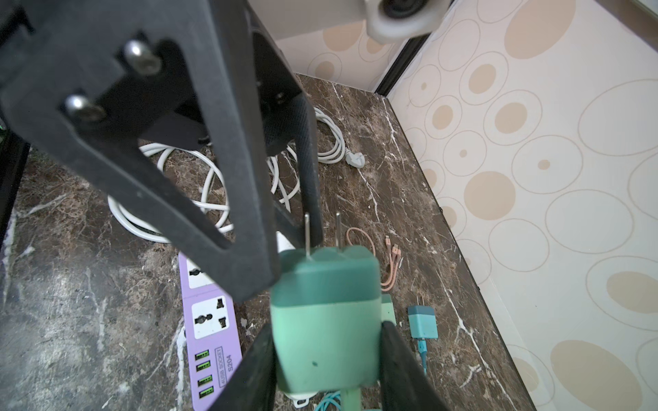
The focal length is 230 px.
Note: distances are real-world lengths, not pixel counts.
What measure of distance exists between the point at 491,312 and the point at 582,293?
0.539 ft

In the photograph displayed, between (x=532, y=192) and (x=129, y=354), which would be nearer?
(x=129, y=354)

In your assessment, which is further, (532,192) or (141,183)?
(532,192)

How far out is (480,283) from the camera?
1.782ft

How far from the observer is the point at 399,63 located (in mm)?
690

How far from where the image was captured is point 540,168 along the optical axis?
1.470 ft

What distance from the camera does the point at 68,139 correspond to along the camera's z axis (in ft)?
0.20

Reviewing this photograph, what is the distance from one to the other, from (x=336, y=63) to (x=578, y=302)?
72.9cm

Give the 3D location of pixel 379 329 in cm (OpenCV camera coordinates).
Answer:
(1.9, 4.4, 8.6)

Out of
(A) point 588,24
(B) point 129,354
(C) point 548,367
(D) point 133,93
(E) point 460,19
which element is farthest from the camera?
(E) point 460,19

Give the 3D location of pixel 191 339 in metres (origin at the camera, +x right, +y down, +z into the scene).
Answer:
(-0.141, 0.131, 0.237)

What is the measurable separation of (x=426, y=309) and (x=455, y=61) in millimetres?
556

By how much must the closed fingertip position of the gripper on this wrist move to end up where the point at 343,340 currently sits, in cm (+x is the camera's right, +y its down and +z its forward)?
(0.6, -0.4, -1.1)

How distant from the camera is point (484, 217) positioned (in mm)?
535

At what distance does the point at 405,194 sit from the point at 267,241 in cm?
52.4

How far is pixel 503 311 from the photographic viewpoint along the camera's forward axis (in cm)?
50.7

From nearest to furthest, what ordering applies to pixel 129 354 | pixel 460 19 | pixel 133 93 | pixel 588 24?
pixel 133 93
pixel 129 354
pixel 588 24
pixel 460 19

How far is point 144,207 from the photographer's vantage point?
0.218ft

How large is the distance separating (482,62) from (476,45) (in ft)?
0.14

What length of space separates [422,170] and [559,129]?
0.29m

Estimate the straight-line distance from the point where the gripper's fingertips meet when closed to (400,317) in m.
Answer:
0.35

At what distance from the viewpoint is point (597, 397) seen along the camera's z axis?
39.3 centimetres

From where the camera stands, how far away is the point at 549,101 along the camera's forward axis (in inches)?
17.00

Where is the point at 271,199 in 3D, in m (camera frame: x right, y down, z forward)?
(-0.017, -0.001, 0.069)

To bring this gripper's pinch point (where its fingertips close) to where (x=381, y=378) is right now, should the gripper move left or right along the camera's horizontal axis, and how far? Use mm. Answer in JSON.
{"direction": "right", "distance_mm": 21}

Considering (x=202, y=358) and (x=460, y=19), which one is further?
(x=460, y=19)

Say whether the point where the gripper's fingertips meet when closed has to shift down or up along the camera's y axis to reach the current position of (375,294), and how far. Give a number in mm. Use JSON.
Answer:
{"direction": "up", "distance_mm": 19}
